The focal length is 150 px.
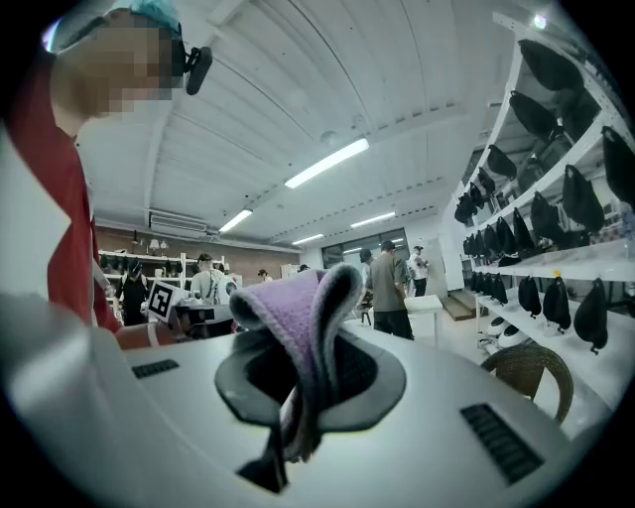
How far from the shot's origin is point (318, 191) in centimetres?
293.3

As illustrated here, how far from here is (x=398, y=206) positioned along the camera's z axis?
384.8 cm

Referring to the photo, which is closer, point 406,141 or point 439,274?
point 406,141

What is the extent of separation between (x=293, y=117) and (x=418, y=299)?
2680mm

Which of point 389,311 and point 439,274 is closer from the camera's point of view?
point 389,311

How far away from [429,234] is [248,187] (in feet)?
16.43

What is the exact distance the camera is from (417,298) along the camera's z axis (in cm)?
175.5

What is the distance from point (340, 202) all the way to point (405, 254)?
2938mm

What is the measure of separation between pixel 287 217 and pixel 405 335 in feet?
11.88

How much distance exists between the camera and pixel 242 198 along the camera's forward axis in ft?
8.99

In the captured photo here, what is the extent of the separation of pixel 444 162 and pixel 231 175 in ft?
12.43

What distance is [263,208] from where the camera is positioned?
329.8 centimetres

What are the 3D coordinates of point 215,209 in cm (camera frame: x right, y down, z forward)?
(-224.0, -86.1, 291.2)

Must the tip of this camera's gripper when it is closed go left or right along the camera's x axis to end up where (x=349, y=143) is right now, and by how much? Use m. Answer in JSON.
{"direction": "right", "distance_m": 0.368}

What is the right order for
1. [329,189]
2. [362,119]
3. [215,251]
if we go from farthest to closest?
[215,251], [329,189], [362,119]

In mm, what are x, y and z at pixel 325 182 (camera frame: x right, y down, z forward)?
(177, -1230, 2625)

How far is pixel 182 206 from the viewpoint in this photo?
2.48 metres

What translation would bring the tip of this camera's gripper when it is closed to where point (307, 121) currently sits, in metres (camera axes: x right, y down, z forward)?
(-0.099, -1.503, 1.295)

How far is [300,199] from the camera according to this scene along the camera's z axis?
3160 mm

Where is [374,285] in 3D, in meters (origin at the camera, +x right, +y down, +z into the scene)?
(0.672, 0.426, 1.634)

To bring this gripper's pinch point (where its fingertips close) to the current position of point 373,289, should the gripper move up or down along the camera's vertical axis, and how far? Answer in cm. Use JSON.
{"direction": "down", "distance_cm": 42.4}

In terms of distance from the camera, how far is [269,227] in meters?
4.49

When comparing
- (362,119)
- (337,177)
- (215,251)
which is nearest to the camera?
(362,119)

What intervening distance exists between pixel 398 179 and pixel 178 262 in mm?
5038

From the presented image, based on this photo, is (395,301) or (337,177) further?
(337,177)

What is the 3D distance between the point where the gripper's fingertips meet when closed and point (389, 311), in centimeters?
163.8

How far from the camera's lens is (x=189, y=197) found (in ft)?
7.49
